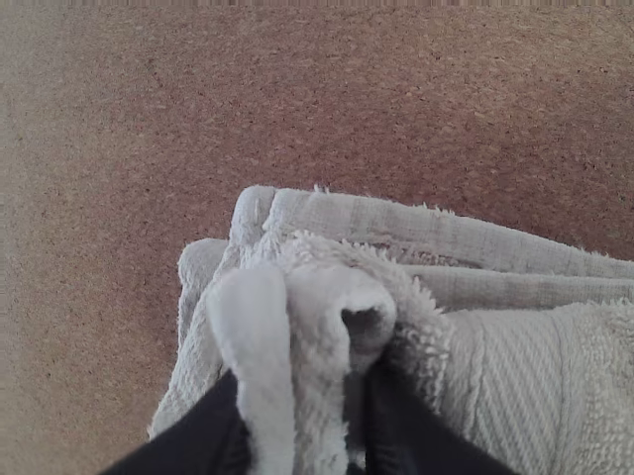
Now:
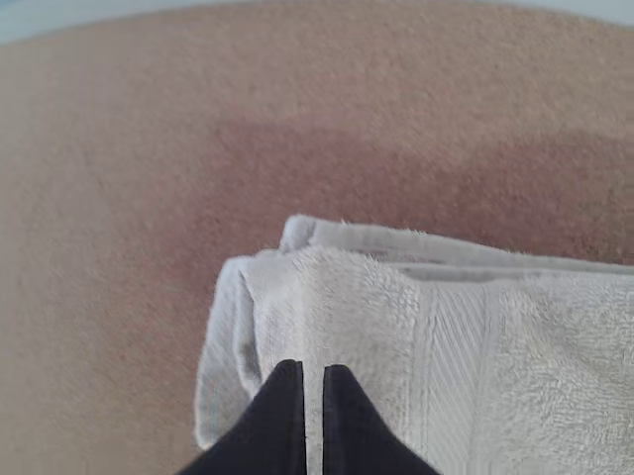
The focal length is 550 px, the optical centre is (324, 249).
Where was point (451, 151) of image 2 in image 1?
[487, 88]
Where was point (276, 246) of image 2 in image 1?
[226, 233]
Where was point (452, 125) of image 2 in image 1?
[487, 48]
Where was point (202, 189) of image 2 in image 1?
[129, 145]
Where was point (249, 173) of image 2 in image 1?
[188, 121]
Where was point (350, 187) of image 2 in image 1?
[331, 140]
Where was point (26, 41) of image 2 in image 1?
out of view
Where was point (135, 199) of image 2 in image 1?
[53, 161]
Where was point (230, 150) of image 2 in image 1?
[165, 90]
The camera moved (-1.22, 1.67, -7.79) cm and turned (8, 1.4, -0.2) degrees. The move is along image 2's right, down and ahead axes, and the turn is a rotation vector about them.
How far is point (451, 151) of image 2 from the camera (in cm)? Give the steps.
Same point in image 1: (487, 88)
Lens distortion: too large to triangulate
Depth by eye ≈ 21.6 cm
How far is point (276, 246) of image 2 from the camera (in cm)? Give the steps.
Same point in image 1: (226, 233)
Lens distortion: small
Without the rotation = (226, 233) rotated by (-8, -1.4, 0.2) degrees = (211, 310)
Shift in x = 211 − 276 = -65 px
Pixels from centre = 211 − 324 = -113 px
Depth = (focal length × move right − pixels from centre × move ahead) / shift = (550 × (-1.22) − (-113) × (-7.79)) / (-65) = (-671 − 880.27) / (-65) = -1551.27 / (-65) = 23.9 cm
